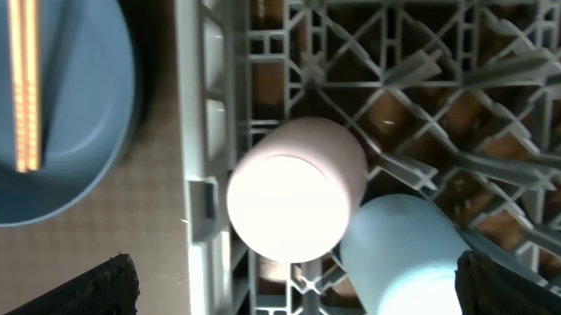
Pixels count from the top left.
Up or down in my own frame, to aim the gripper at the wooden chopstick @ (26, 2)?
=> up
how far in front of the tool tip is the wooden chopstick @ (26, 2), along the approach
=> approx. 15.2 cm
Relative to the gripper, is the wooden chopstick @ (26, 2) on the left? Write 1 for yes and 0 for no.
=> 1
